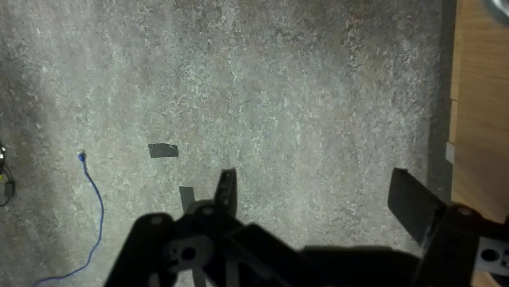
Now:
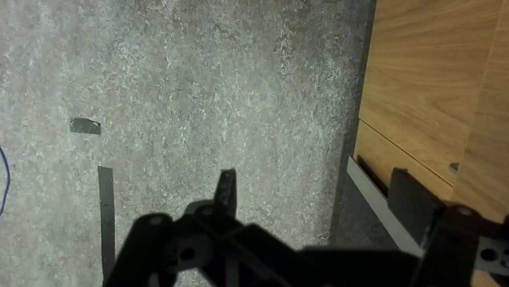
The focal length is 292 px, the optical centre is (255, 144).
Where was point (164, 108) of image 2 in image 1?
[235, 122]
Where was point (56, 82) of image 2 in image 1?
[133, 113]
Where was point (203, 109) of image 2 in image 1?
[273, 116]
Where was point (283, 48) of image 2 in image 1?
[350, 39]
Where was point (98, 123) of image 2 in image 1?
[174, 146]
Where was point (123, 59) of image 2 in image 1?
[191, 81]
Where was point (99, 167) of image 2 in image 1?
[180, 187]
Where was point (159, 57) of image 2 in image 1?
[225, 72]
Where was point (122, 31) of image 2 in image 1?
[187, 54]
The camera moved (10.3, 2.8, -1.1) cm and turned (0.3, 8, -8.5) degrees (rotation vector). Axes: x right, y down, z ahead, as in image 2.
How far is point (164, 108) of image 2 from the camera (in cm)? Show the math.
Same point in image 1: (235, 122)
Lens distortion: small
With the camera's turn undone = (235, 122) rotated by (-0.3, -8, 8.5) degrees = (197, 117)
Shift in x = 197 - 164 = 33 px
Pixels from centre = 197 - 255 = -58 px
Depth = (focal length * move right - pixels from centre * move ahead) / shift = (292 * 10.3 - (-58) * (-1.1)) / 33 = (3007.6 - 63.8) / 33 = 2943.8 / 33 = 89.2 cm
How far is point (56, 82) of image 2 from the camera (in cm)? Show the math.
Same point in image 1: (133, 113)
Lens distortion: small
With the camera's turn undone = (133, 113) rotated by (-0.3, -8, 8.5) degrees = (89, 90)
Shift in x = 89 - 56 = 33 px
Pixels from centre = 89 - 255 = -166 px
Depth = (focal length * move right - pixels from centre * move ahead) / shift = (292 * 10.3 - (-166) * (-1.1)) / 33 = (3007.6 - 182.6) / 33 = 2825 / 33 = 85.6 cm
